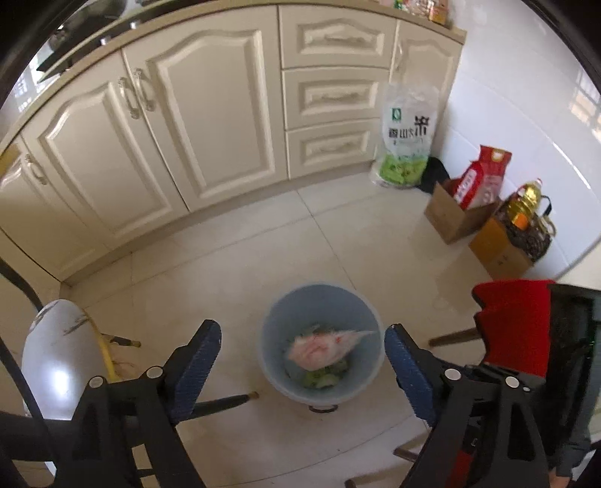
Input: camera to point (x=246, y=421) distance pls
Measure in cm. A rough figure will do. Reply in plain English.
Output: Along the camera's viewing axis, point (x=246, y=421) is 53 centimeters out.
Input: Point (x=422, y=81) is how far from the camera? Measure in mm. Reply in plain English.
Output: Point (x=422, y=81) is at a depth of 568 millimeters.
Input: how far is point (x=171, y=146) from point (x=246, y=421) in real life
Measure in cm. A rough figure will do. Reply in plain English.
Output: A straight line from point (x=246, y=421) to point (x=171, y=146) would be 80 centimeters long.
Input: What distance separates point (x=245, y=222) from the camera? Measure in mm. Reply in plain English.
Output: Relative to the camera, point (x=245, y=222) sits at a depth of 866 millimeters.
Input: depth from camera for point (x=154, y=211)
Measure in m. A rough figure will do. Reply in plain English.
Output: Point (x=154, y=211) lies at roughly 0.66 meters from the camera.
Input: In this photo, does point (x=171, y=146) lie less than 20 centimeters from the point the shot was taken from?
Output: No
